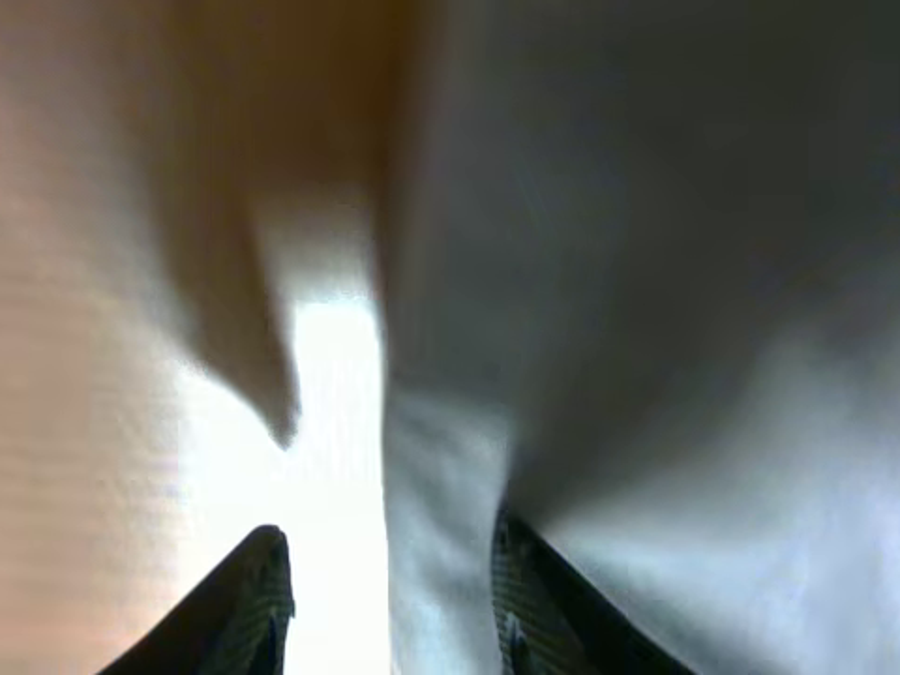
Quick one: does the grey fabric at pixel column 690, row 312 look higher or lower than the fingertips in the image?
In the image, the grey fabric at pixel column 690, row 312 appears higher than the fingertips.
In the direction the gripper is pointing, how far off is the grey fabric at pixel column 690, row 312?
Along the tool axis, the grey fabric at pixel column 690, row 312 sits beyond the tool tip by 2.1cm.
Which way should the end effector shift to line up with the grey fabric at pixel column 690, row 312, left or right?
The grey fabric at pixel column 690, row 312 is positioned to the gripper's right.
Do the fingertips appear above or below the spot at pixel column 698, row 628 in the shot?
In the shot, the fingertips are above the spot at pixel column 698, row 628.
